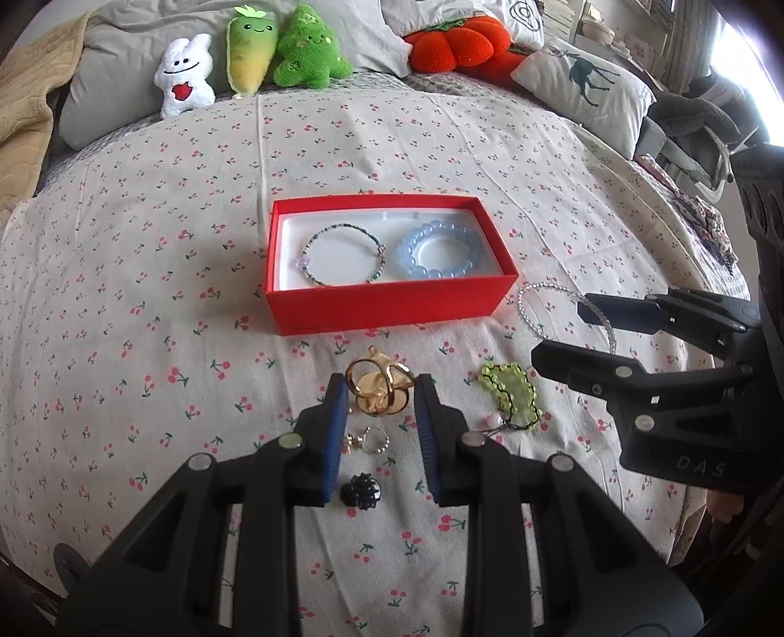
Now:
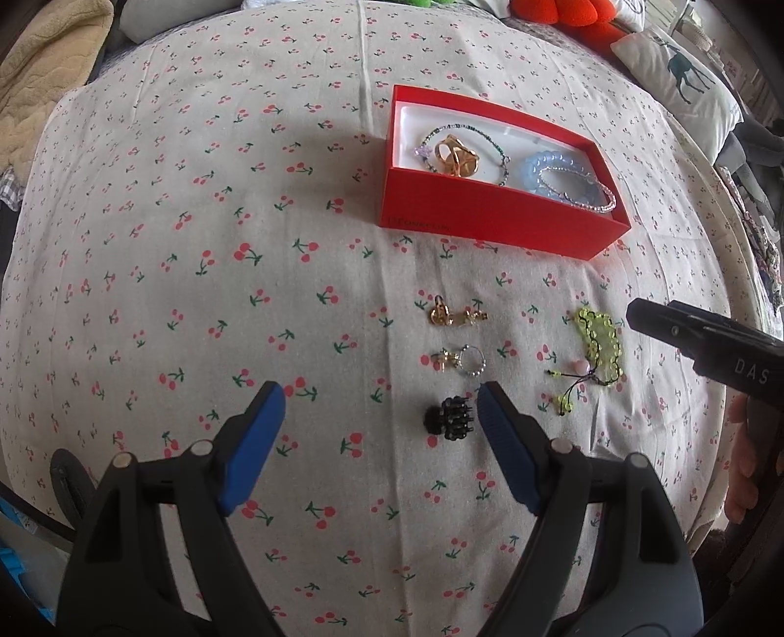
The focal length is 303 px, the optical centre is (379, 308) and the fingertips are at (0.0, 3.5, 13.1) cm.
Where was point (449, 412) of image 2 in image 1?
[357, 486]
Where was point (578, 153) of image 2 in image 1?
[461, 213]
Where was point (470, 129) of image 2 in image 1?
[346, 226]
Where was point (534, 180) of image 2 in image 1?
[410, 261]
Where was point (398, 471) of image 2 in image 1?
[326, 540]
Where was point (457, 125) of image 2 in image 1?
[334, 226]
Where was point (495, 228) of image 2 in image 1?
[380, 316]
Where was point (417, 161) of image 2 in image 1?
[297, 273]
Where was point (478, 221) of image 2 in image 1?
[361, 315]
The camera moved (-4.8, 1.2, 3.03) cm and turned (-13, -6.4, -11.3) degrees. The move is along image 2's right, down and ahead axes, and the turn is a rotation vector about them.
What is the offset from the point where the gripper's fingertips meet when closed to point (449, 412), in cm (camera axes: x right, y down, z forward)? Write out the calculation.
In image 1: (357, 486)
Lens distortion: too large to triangulate
Depth by eye ≈ 14.4 cm
Right of the camera ≈ 3.6 cm
Down from the camera ≈ 5.3 cm
Offset = (right, down, depth) - fingertips = (3.6, 5.3, 14.4) - (0.0, 3.5, 13.1) = (3.6, 1.8, 1.3) cm
If I closed now, would that point be between the fingertips? no
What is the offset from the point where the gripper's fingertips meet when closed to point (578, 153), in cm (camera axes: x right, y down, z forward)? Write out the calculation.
In image 1: (461, 213)
Lens distortion: too large to triangulate
Depth by eye ≈ 19.0 cm
Right of the camera ≈ 16.9 cm
Down from the camera ≈ -13.2 cm
Offset = (right, down, depth) - fingertips = (16.9, -13.2, 19.0) - (0.0, 3.5, 13.1) = (16.9, -16.7, 5.9) cm
If I closed now, would that point be between the fingertips? no
